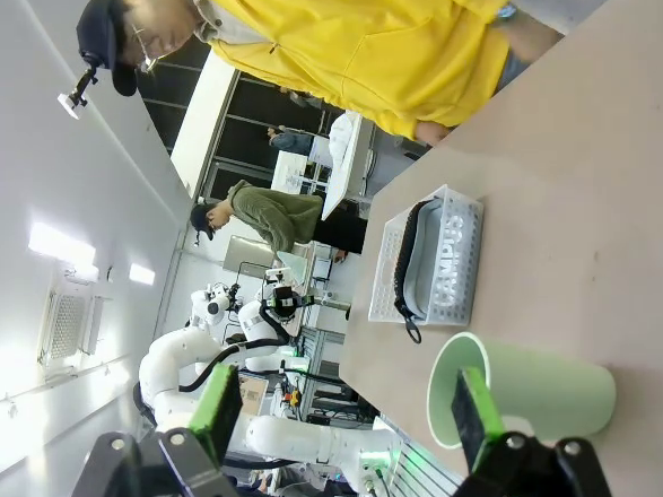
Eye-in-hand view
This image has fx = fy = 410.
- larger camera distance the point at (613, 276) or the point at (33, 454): The point at (33, 454).
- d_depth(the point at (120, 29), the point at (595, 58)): 21 cm.
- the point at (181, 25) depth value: 64 cm.
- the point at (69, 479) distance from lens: 269 cm.
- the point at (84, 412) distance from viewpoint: 307 cm.
